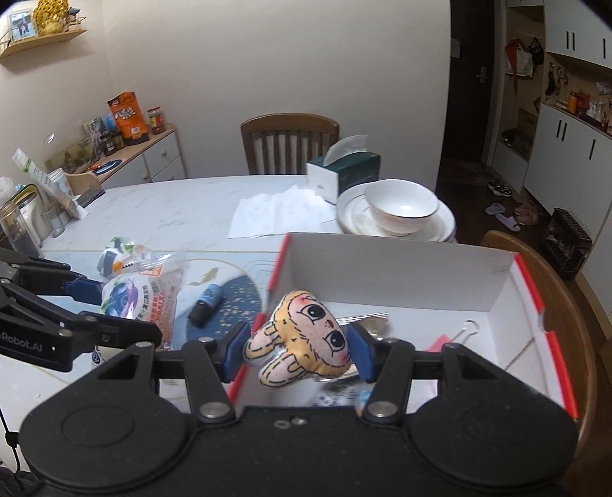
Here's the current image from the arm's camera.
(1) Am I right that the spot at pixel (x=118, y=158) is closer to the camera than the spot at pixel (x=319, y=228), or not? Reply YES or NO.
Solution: NO
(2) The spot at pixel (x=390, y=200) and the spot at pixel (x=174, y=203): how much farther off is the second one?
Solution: 18 centimetres
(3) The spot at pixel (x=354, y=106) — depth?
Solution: 110 centimetres
